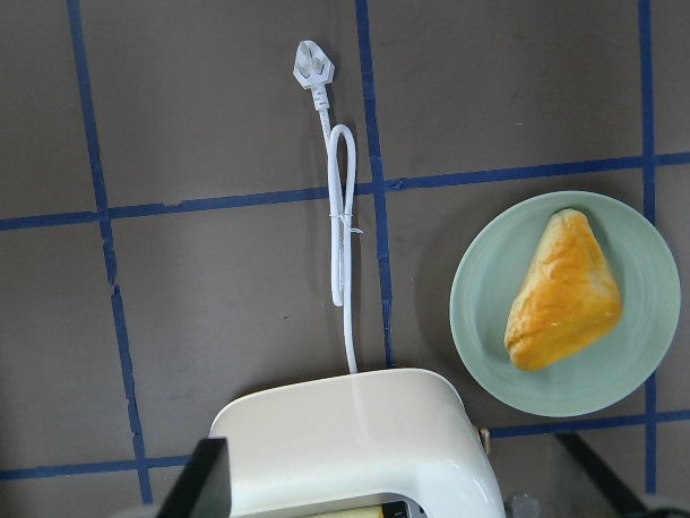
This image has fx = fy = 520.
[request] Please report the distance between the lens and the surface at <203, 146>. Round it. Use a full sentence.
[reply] From the viewpoint of this photo, the surface at <203, 146> is 18 in away.
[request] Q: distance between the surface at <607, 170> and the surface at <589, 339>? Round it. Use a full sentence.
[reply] The straight-line distance between the surface at <607, 170> and the surface at <589, 339> is 6 in.
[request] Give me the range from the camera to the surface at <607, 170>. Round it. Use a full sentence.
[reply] The surface at <607, 170> is at a depth of 18 in.
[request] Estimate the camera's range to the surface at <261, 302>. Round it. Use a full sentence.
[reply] Relative to the camera, the surface at <261, 302> sits at a depth of 19 in.
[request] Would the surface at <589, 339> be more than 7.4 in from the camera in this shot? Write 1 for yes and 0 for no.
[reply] 1
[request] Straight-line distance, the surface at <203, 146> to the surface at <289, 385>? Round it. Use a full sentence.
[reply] The segment joining the surface at <203, 146> and the surface at <289, 385> has a length of 9 in.
